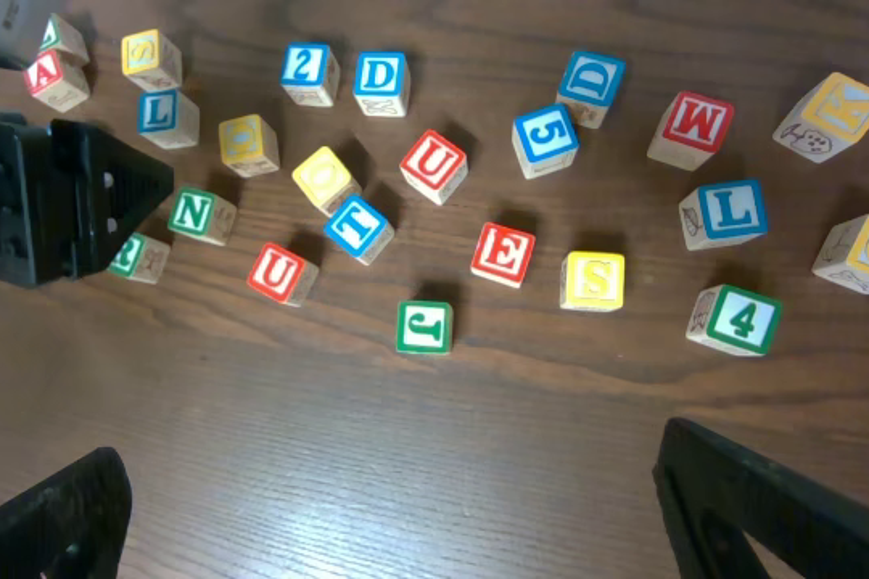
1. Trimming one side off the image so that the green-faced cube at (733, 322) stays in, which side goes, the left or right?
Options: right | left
left
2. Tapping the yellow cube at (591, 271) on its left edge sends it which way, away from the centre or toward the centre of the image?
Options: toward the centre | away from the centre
away from the centre
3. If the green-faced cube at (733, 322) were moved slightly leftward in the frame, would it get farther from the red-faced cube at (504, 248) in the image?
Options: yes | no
no
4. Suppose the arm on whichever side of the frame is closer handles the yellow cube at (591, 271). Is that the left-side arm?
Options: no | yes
no
